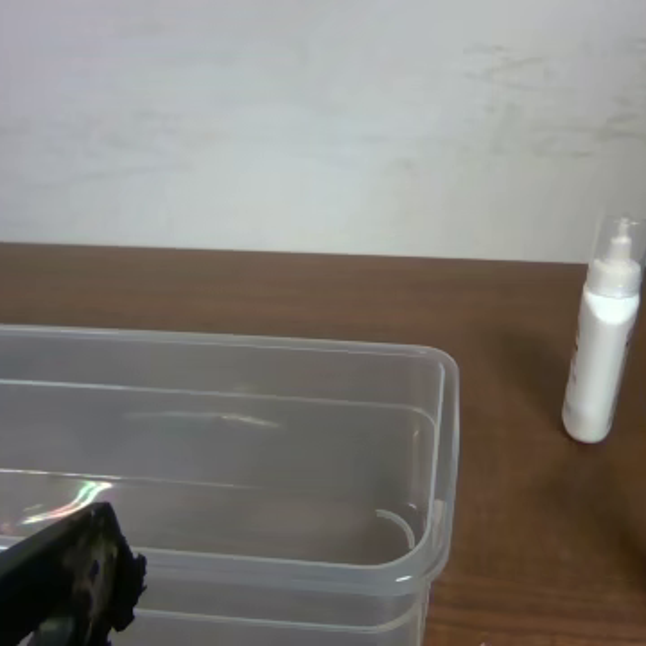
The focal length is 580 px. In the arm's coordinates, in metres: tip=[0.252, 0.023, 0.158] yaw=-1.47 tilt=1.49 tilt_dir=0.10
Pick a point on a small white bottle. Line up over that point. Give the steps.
Small white bottle: at (611, 298)
Where the gripper would land: below the picture
Offset right in the picture ≈ 0.113 m
Offset up in the picture ≈ 0.220 m
Picture right, in the arm's axes = (cos(yaw), sin(yaw)) = (cos(-1.47), sin(-1.47)) = (0.101, -0.995)
Picture up, in the arm's axes = (-sin(yaw), cos(yaw)) = (0.995, 0.101)
Move = offset right * picture right + offset up * picture up = 0.113 * (0.101, -0.995) + 0.220 * (0.995, 0.101) = (0.230, -0.090) m
Goal = tip + move = (0.252, 0.023) + (0.230, -0.090) = (0.482, -0.067) m
Distance to move = sqrt(0.230^2 + (-0.090)^2) = 0.247 m
Lined up to begin with (within 0.02 m)? 0.247 >= 0.02, so no
